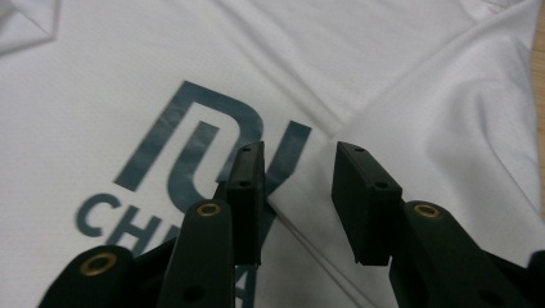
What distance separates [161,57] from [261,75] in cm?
5.2

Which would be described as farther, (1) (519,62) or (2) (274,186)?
(1) (519,62)

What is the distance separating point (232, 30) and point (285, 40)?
0.096 feet

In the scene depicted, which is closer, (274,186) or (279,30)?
(274,186)

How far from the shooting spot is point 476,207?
96 mm

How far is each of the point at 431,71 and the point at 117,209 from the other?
0.525 ft

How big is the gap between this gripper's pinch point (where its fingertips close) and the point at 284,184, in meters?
0.008

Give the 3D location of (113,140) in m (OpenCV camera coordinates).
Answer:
(-0.069, -0.006, 0.121)

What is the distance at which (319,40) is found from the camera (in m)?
0.146

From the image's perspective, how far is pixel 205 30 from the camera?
14.9 centimetres

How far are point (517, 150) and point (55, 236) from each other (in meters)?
0.197

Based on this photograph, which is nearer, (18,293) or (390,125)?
(18,293)

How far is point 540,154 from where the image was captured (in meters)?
0.127

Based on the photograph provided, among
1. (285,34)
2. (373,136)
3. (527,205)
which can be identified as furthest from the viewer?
(285,34)

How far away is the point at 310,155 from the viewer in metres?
0.122

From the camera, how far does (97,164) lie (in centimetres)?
11.6

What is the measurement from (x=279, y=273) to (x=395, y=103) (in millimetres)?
94

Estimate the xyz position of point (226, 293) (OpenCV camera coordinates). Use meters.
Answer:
(-0.008, 0.024, 0.047)

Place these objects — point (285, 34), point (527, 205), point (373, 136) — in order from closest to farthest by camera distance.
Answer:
point (527, 205)
point (373, 136)
point (285, 34)

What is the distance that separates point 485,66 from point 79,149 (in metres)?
0.201

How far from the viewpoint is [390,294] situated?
96mm

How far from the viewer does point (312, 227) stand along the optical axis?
0.359 feet

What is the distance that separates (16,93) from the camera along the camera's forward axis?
0.129 metres

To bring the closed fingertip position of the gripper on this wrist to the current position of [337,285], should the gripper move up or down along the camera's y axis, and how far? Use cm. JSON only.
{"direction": "down", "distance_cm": 4.2}

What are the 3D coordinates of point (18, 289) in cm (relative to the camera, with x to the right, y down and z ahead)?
(-8.8, 4.7, 9.6)

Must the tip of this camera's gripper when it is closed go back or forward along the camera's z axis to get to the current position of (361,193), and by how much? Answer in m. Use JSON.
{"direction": "back", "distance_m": 0.038}

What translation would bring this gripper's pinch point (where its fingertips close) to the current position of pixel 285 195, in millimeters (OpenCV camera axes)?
(-3, 11, 2)
